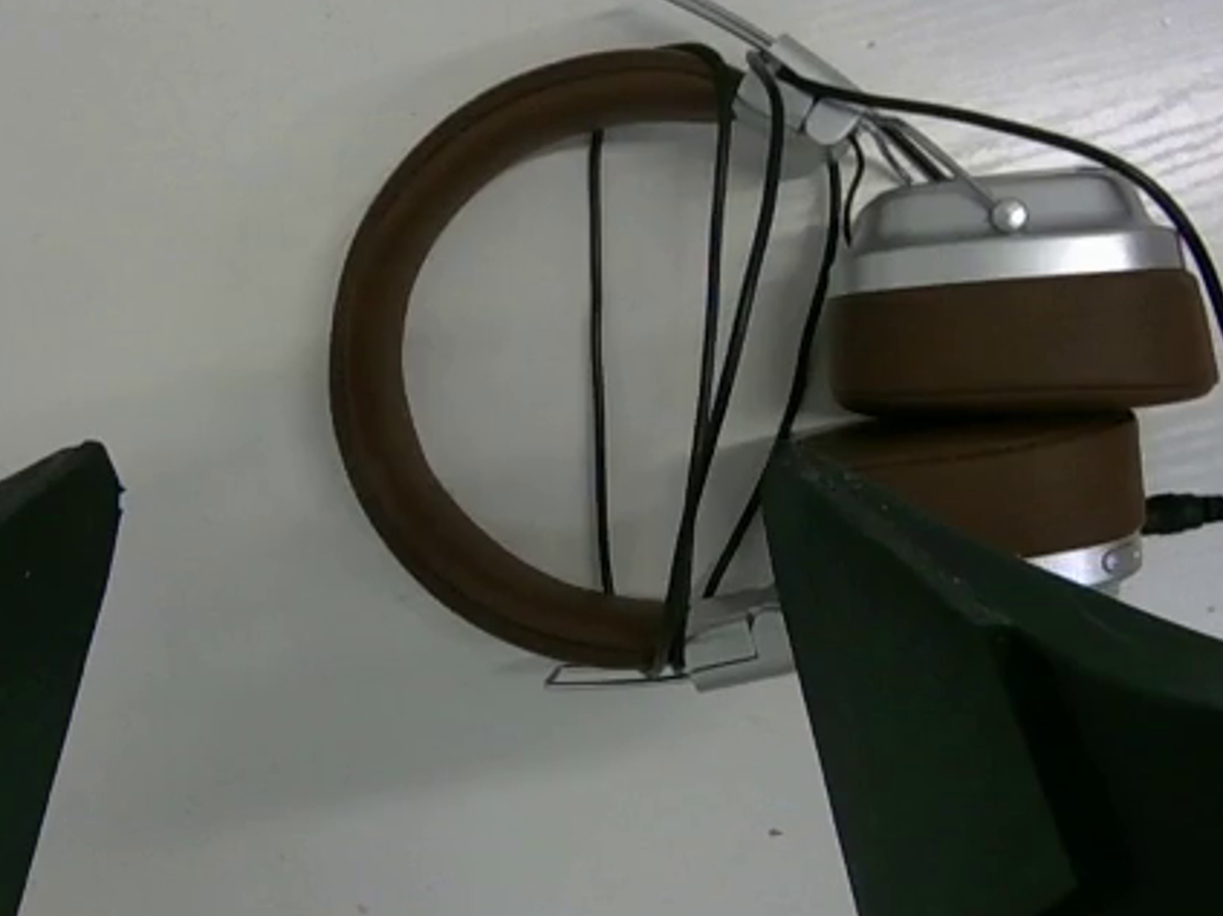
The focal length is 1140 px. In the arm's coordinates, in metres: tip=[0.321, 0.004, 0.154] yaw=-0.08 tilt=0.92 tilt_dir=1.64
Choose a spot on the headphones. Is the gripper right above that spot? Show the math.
Headphones: at (1013, 313)
Going straight down, the gripper lands at: (566, 424)
Gap right in the image ≈ 0.091 m
Gap up in the image ≈ 0.023 m
Image right, in the arm's axes = (cos(yaw), sin(yaw)) = (cos(-0.08), sin(-0.08)) = (0.997, -0.080)
Image up, in the arm's axes = (-sin(yaw), cos(yaw)) = (0.080, 0.997)
Move = gap right × image right + gap up × image up = 0.091 × (0.997, -0.080) + 0.023 × (0.080, 0.997) = (0.093, 0.016) m
New position = tip + move = (0.321, 0.004) + (0.093, 0.016) = (0.414, 0.020) m
Distance to move = √(0.093² + 0.016²) = 0.094 m
Lined up (within 0.02 m)? 0.094 ≥ 0.02, so no
